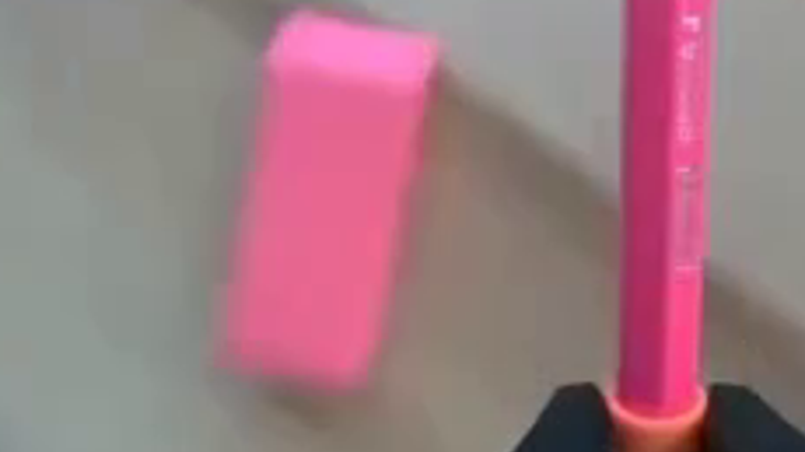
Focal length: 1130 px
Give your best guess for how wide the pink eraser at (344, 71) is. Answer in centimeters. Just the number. 2.2
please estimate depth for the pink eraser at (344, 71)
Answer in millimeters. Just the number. 152
